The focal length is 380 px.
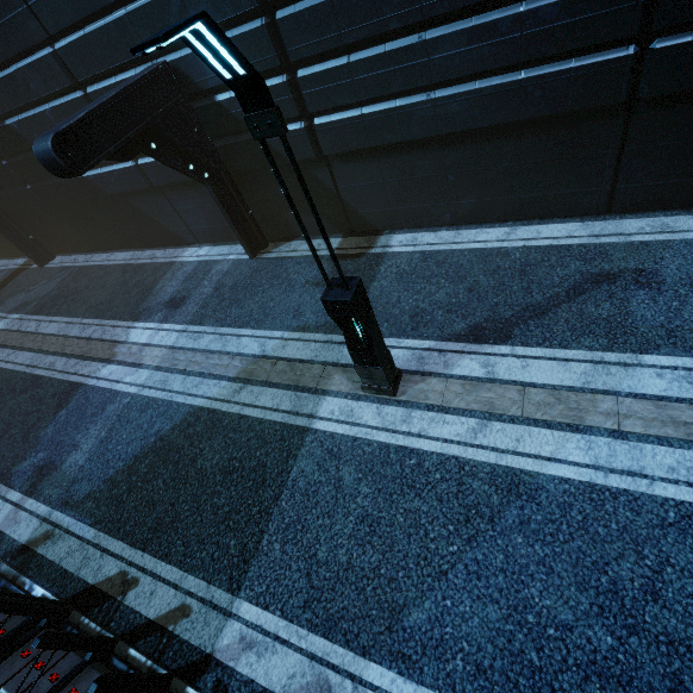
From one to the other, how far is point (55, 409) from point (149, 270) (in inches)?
218

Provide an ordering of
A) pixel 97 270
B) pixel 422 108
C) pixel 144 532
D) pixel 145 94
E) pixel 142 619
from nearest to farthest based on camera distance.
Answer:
pixel 142 619
pixel 144 532
pixel 422 108
pixel 145 94
pixel 97 270

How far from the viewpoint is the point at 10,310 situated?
1518cm

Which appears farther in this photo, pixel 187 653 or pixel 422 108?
pixel 422 108

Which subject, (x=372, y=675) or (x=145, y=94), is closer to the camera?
(x=372, y=675)

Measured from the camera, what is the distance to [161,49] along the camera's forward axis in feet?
27.3

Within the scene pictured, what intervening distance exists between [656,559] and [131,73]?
13195 mm

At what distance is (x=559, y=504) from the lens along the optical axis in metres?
5.04

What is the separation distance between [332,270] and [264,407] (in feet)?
13.5

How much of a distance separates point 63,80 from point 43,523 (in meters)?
10.6

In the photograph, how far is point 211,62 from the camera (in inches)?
127

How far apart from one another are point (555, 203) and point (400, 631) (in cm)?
843

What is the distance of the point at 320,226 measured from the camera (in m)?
4.52

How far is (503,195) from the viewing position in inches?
335

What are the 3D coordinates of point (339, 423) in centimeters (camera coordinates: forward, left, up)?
(693, 12, -140)

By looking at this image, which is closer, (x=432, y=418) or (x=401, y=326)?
(x=432, y=418)

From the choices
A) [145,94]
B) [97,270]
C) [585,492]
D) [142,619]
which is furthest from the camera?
[97,270]

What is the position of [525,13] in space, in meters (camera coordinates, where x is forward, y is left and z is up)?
(5.92, -2.77, 5.14)

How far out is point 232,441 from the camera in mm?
7450

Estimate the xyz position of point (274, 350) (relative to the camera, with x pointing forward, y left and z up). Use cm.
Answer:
(875, 165, -10)

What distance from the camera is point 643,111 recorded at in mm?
6536

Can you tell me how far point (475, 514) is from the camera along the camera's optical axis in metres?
5.27

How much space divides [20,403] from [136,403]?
174 inches
